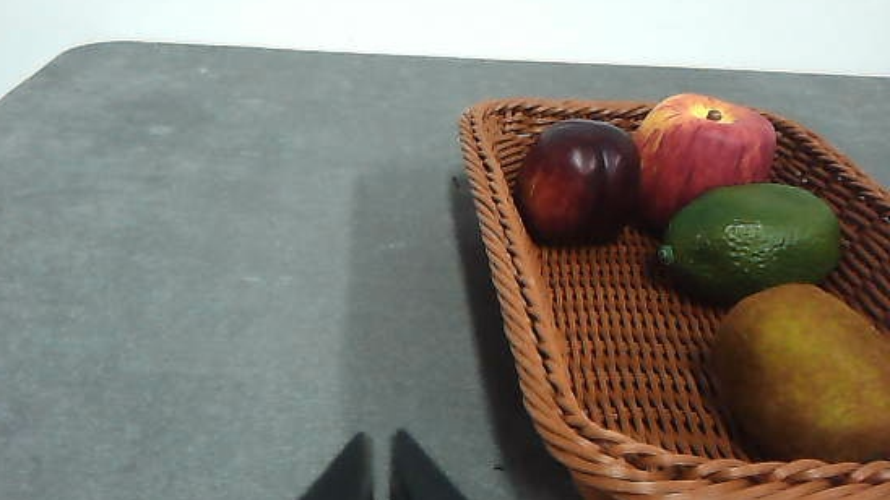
open gripper how much for the dark purple plum at (577, 179)? Use a full sentence. The dark purple plum at (577, 179) has a width of 6.1 cm.
Between the red apple at (707, 151) and the round yellow-orange fruit at (807, 370), which is nearer the lens? Use a full sentence. Checking the round yellow-orange fruit at (807, 370) against the red apple at (707, 151), the one with less depth is the round yellow-orange fruit.
